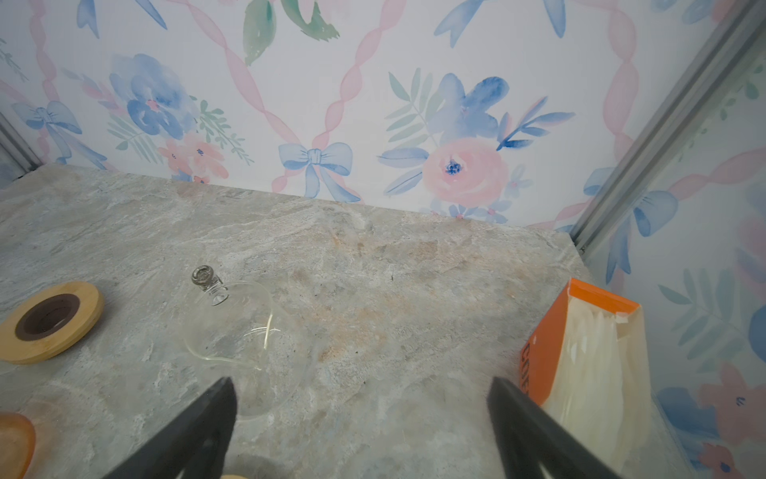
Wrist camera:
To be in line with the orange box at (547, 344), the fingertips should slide eighteen centimetres to the right.
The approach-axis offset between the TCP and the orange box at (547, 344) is twelve centimetres.
